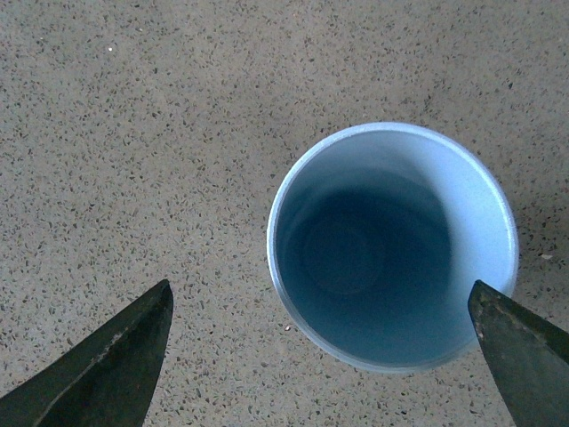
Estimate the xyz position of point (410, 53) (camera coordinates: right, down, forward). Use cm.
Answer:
(8.3, -10.9, 23.3)

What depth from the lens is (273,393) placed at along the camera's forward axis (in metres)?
0.20

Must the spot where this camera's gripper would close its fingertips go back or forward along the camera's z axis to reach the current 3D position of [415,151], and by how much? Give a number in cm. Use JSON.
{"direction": "forward", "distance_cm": 1.8}

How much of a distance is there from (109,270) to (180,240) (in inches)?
1.82

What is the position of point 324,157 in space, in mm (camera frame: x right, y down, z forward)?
(13, -20, 115)

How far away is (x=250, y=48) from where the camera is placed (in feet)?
0.78

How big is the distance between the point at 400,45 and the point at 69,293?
26.2 centimetres

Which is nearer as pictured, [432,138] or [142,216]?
[432,138]

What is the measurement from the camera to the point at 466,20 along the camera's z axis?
0.776 feet

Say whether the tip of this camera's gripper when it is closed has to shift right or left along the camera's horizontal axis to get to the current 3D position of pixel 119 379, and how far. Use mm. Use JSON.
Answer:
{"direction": "left", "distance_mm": 43}

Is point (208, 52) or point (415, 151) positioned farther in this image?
point (208, 52)

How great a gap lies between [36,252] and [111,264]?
4.9cm

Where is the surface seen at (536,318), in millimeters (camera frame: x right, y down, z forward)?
(59, 23, 82)

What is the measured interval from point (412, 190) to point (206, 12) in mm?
195

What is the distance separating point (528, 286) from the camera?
206 mm

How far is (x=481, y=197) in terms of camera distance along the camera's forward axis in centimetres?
11.3

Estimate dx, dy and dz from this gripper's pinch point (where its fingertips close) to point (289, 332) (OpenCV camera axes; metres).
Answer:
(-0.006, 0.044, 0.103)

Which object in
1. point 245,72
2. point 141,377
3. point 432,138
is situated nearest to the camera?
point 141,377

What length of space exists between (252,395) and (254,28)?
0.762 ft

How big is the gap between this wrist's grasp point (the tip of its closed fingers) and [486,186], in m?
0.06

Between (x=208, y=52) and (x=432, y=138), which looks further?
(x=208, y=52)

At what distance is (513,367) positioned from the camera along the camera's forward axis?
8.3cm

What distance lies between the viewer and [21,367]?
20.5cm

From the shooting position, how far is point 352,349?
0.347 feet

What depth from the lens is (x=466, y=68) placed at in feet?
0.76

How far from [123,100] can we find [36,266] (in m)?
0.12

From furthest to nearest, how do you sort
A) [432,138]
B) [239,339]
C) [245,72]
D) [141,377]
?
[245,72] > [239,339] > [432,138] > [141,377]
